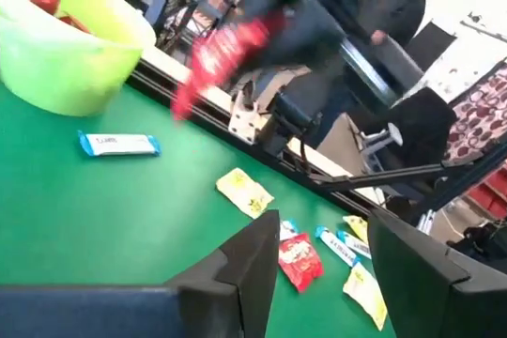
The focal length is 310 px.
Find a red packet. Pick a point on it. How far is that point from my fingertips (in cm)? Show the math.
Where the fingertips would meet: at (327, 224), depth ≈ 11.0 cm
Red packet: at (300, 263), depth ≈ 42.1 cm
Ahead = object depth − fingertip depth = 42.1 − 11.0 = 31.1 cm
Right of the fingertips ≈ -0.8 cm
Down from the fingertips ≈ 10.8 cm
Straight-line distance = √(ahead² + right² + down²) = √(31.1² + (-0.8)² + 10.8²) = 32.9 cm
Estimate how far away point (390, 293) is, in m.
0.087
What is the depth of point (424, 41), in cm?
368.2
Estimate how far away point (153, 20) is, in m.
1.374
